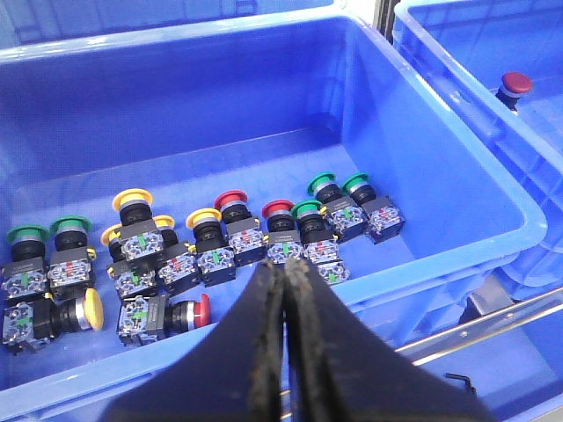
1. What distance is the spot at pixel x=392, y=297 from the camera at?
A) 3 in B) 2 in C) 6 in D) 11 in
D
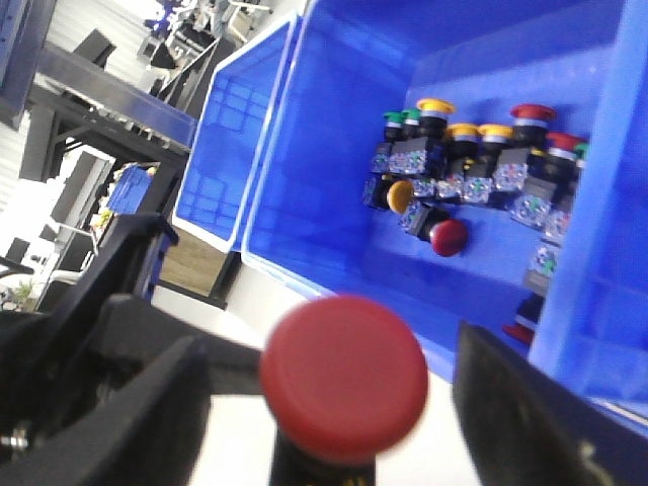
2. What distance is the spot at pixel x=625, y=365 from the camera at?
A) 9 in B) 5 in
A
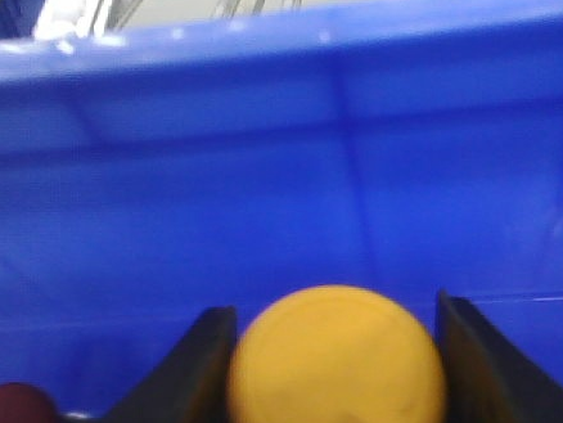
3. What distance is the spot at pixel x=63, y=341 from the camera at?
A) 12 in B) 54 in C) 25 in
A
